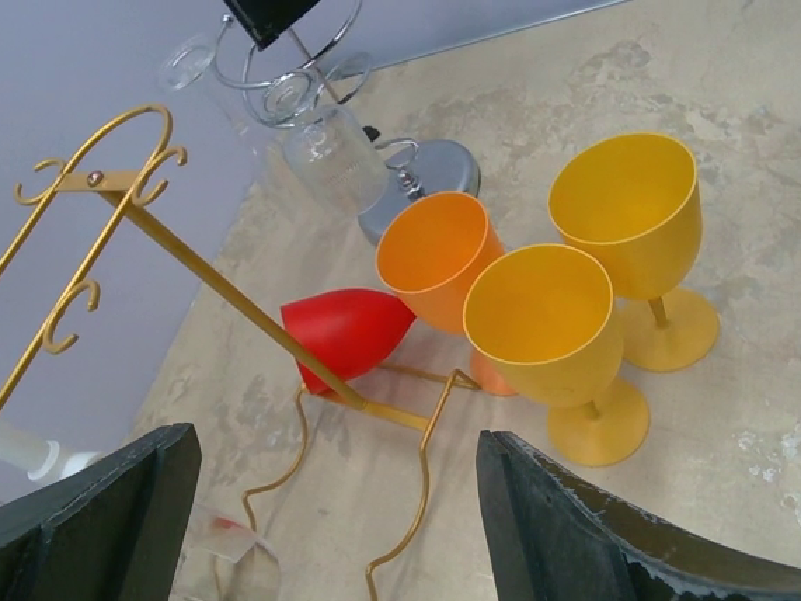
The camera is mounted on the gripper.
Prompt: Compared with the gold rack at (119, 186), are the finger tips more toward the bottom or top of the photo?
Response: The finger tips are closer to the bottom edge than the gold rack at (119, 186).

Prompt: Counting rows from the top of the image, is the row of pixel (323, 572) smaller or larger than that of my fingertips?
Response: The row number is larger for pixel (323, 572).

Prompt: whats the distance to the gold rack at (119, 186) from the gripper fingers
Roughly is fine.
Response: The gold rack is 0.21m away.

